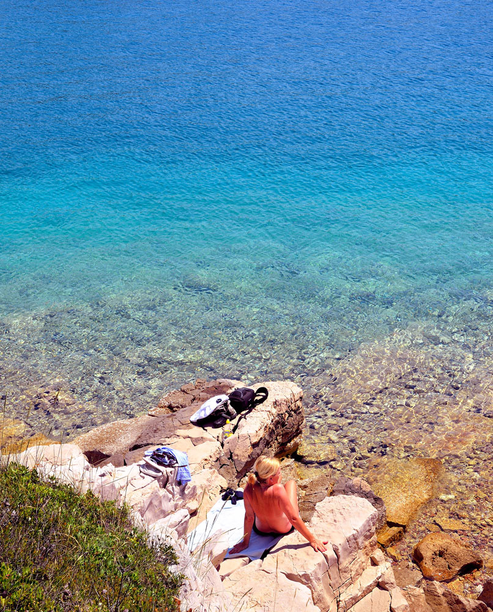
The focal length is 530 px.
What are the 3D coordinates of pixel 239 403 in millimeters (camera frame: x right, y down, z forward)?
(-113, 1561, 8523)

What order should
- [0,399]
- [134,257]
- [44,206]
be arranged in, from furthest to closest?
[44,206]
[134,257]
[0,399]

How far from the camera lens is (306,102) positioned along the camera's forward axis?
26609mm

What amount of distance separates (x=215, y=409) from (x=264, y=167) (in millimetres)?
15584

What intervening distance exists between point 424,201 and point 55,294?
1377 cm

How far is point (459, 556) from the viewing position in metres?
6.60

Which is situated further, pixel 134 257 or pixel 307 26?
pixel 307 26

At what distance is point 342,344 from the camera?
40.1 ft

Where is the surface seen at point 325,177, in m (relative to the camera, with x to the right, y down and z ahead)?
(3.21, -5.23, 21.62)

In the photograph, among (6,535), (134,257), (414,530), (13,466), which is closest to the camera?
(6,535)

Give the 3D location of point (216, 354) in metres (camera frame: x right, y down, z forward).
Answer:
(-0.67, 1.10, 12.01)

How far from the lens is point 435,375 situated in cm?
1098

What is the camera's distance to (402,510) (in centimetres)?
776

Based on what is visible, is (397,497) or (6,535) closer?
(6,535)

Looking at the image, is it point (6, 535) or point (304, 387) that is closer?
point (6, 535)

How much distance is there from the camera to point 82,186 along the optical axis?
69.7ft

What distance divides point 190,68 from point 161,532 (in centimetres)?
3058

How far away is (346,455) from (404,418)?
5.10 feet

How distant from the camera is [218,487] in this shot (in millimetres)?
7199

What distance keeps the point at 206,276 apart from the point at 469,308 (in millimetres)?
7288

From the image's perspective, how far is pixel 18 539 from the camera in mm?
4090

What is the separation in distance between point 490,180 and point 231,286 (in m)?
12.7

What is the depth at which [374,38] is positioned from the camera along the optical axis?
35.5m
